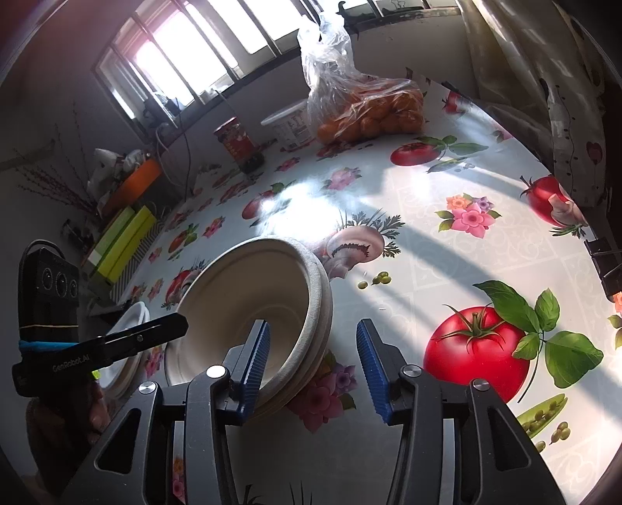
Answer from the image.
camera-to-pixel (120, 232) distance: 58.1 cm
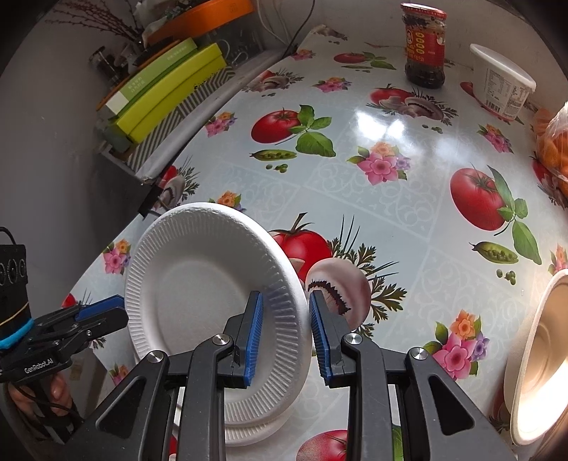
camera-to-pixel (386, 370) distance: 6.4 cm
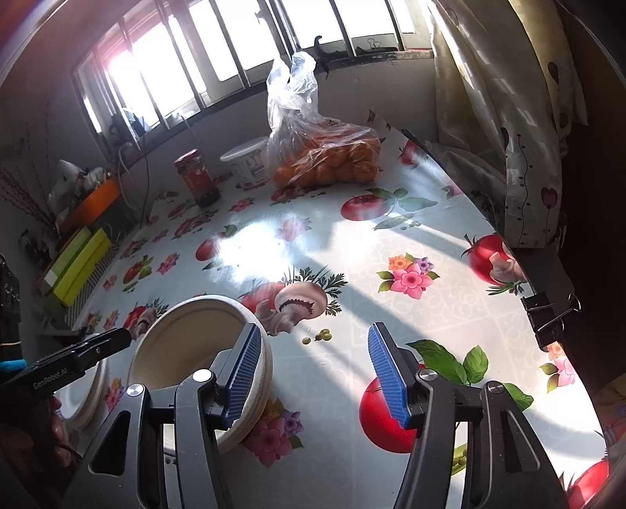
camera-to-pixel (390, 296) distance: 20.8 cm
